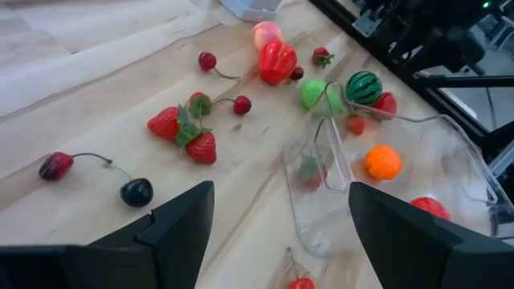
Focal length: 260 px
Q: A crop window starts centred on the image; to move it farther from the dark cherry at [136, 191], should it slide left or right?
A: Right
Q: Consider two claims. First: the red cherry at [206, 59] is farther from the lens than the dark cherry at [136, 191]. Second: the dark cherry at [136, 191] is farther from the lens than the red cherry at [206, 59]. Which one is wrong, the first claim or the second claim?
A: The second claim
